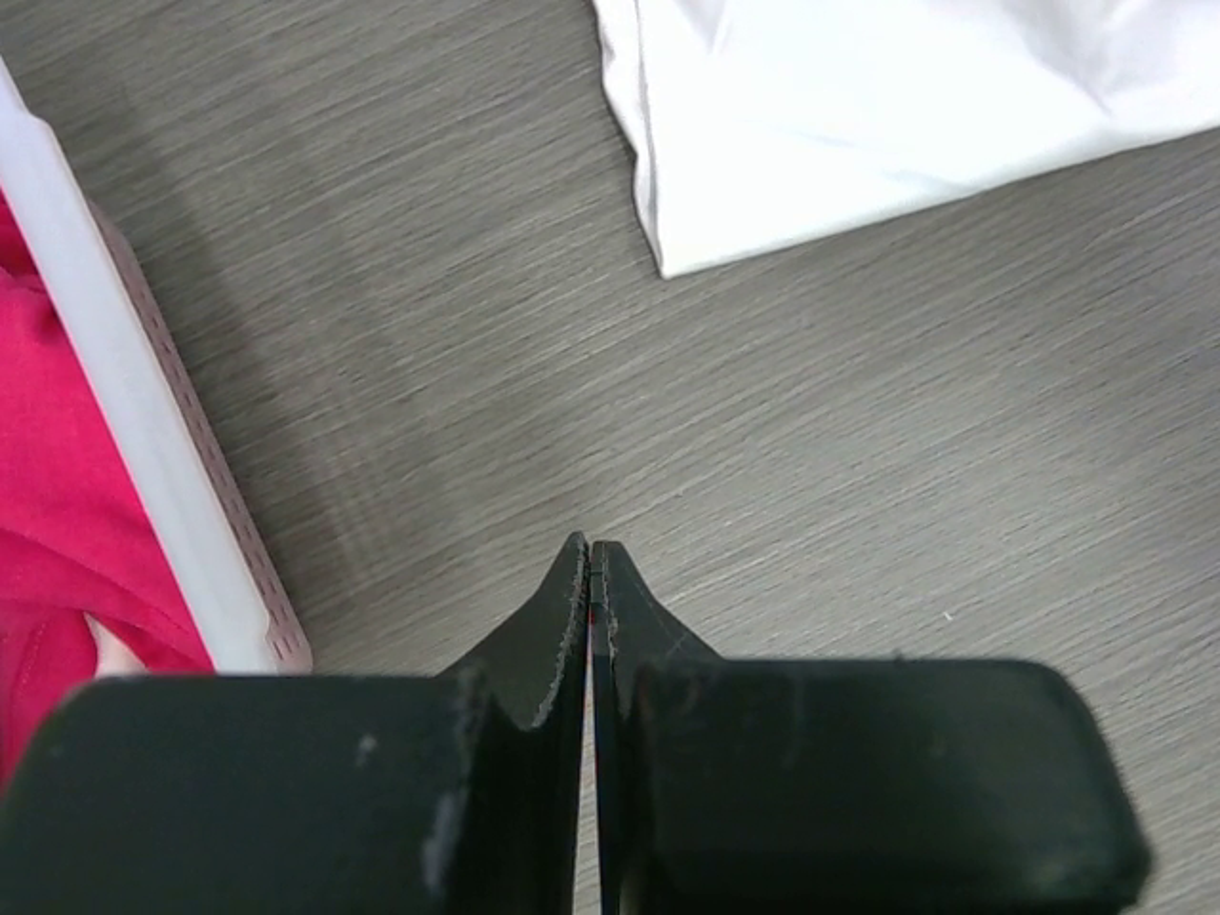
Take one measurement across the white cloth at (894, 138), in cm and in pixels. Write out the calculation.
Real size ~ 19.5 cm
Edges: (630, 138), (1169, 138)
Size in pixels = 1169 - 630 = 539 px
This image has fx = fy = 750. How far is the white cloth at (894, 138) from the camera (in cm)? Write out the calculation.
Depth = focal length * real size / size in pixels = 750 * 19.5 / 539 = 27.1 cm
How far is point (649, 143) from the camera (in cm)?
27.5
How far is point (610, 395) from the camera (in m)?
0.284
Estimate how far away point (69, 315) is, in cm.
18.1
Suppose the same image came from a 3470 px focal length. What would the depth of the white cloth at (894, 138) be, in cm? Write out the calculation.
Depth = focal length * real size / size in pixels = 3470 * 19.5 / 539 = 125.5 cm
